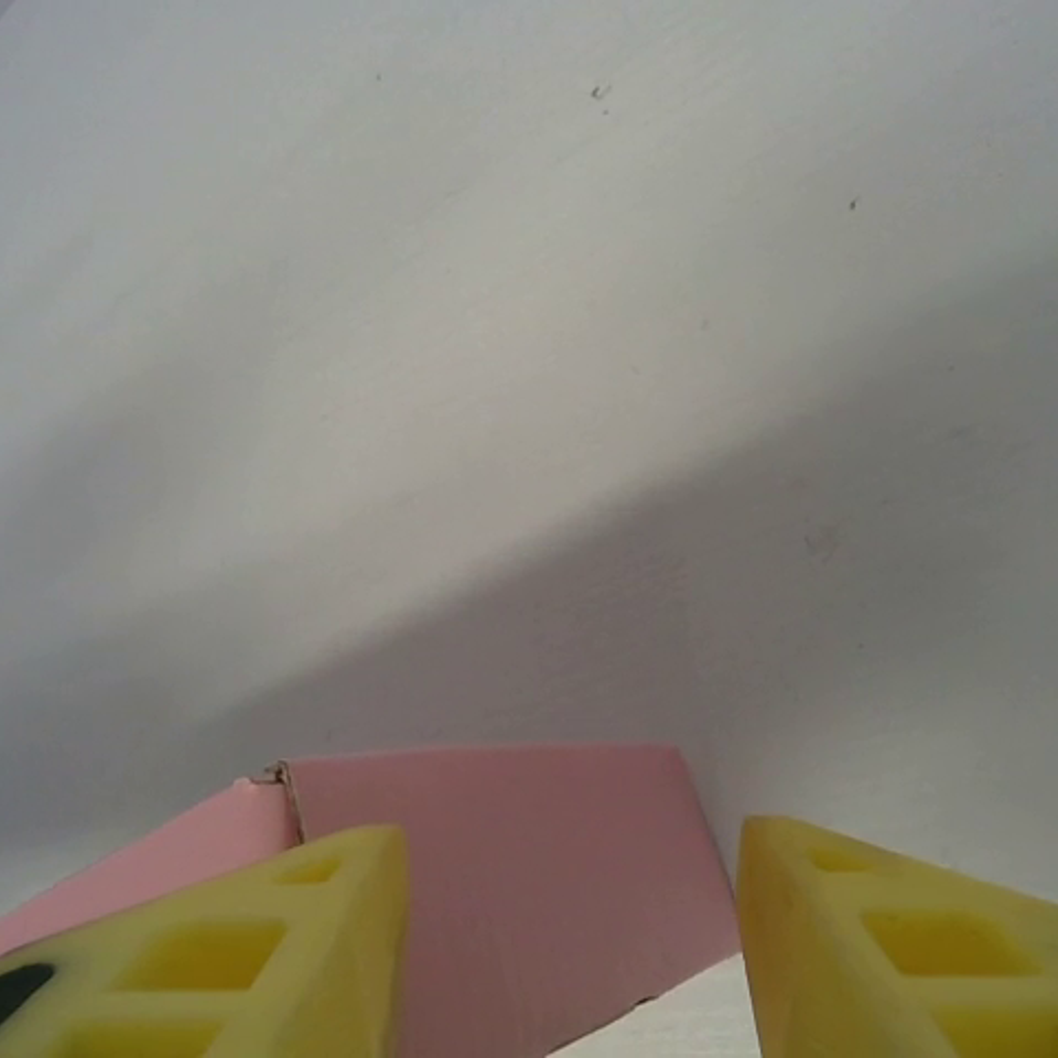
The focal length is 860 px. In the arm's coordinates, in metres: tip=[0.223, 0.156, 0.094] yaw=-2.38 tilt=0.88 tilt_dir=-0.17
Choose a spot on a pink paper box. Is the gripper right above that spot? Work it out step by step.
Pink paper box: pixel (574, 893)
Where the gripper would land: (829, 794)
Gap right in the picture ≈ -0.023 m
Gap up in the picture ≈ -0.013 m
Picture right, in the arm's axes = (cos(yaw), sin(yaw)) = (cos(-2.38), sin(-2.38)) = (-0.724, -0.690)
Picture up, in the arm's axes = (-sin(yaw), cos(yaw)) = (0.690, -0.724)
Move = gap right × picture right + gap up × picture up = -0.023 × (-0.724, -0.690) + (-0.013) × (0.690, -0.724) = (0.008, 0.025) m
New position = tip + move = (0.223, 0.156) + (0.008, 0.025) = (0.231, 0.181) m
Length of the move = √(0.008² + 0.025²) = 0.026 m
Lined up (within 0.02 m)? 0.026 ≥ 0.02, so no
